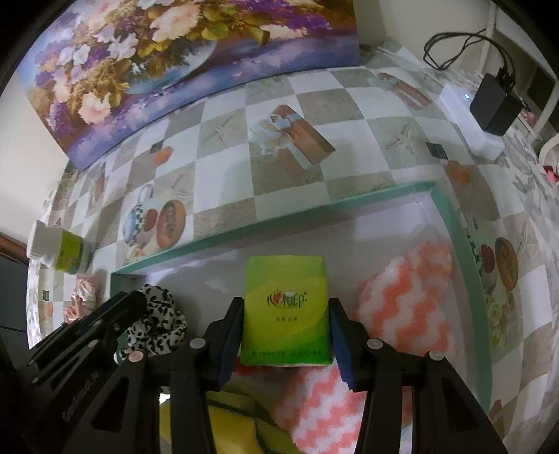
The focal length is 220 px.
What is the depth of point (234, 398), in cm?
11.1
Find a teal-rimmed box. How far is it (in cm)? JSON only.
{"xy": [123, 279], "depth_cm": 16.5}
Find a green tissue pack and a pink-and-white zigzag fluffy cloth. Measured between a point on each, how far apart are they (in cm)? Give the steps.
Green tissue pack: pixel (286, 323), depth: about 10.2 cm
Pink-and-white zigzag fluffy cloth: pixel (327, 405), depth: about 8.8 cm
Difference across the image: about 5.0 cm
Depth difference = 10.2 - 8.8 = 1.4 cm
Total distance = sqrt(difference across the image^2 + depth difference^2) = sqrt(5.0^2 + 1.4^2) = 5.2 cm
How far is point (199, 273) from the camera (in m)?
0.166
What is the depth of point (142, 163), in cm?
23.4
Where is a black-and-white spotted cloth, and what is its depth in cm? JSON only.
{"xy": [158, 333], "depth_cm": 12.2}
